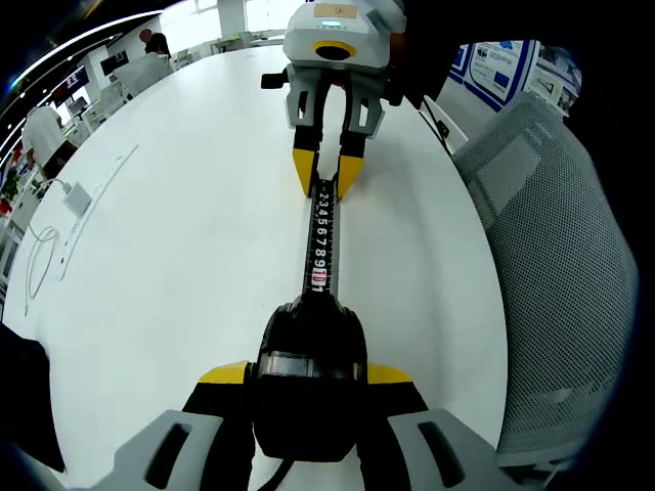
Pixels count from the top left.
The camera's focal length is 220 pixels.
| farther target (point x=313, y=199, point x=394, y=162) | Point x=394, y=162. |
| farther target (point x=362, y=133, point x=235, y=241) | Point x=235, y=241. |
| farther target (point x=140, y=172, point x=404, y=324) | Point x=140, y=172. |
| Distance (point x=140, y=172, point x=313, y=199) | 291 millimetres. |
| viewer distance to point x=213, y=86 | 426 millimetres. |
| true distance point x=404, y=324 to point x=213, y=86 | 714 millimetres. |
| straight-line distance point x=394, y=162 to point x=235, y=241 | 215 millimetres. |
